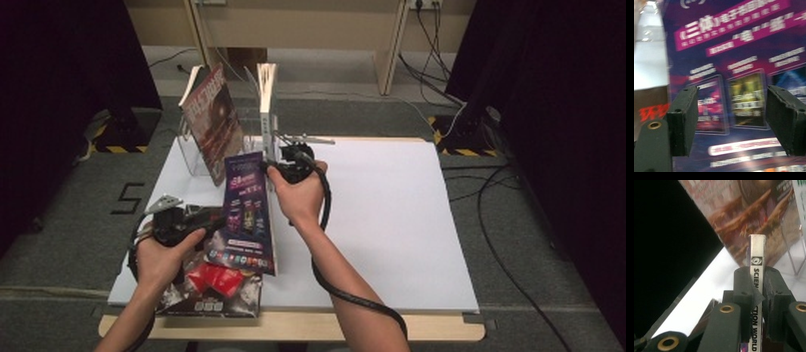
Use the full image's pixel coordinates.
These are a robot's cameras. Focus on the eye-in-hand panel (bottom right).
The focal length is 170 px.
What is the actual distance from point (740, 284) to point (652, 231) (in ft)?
3.792

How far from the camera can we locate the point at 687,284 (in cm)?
142.1

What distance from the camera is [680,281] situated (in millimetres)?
1367

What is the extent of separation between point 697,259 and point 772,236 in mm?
1127

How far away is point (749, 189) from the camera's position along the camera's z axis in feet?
0.924

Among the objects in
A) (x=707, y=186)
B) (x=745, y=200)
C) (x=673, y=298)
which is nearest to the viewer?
(x=707, y=186)

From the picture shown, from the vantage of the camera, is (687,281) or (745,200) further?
(687,281)

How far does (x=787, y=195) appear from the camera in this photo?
1.046 ft

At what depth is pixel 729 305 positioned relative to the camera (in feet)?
0.236

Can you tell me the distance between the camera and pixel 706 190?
254 millimetres

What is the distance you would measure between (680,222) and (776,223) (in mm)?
1017

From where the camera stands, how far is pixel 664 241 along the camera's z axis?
3.956ft

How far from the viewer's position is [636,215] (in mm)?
1058

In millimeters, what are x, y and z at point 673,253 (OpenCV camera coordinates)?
(-322, -84, 1270)

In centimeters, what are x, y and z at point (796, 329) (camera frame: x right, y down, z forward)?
(2.8, 2.3, 5.9)

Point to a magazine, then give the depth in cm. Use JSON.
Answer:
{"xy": [757, 274], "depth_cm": 10.6}

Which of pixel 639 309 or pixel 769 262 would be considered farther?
pixel 639 309

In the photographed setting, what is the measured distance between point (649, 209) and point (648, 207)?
15 mm
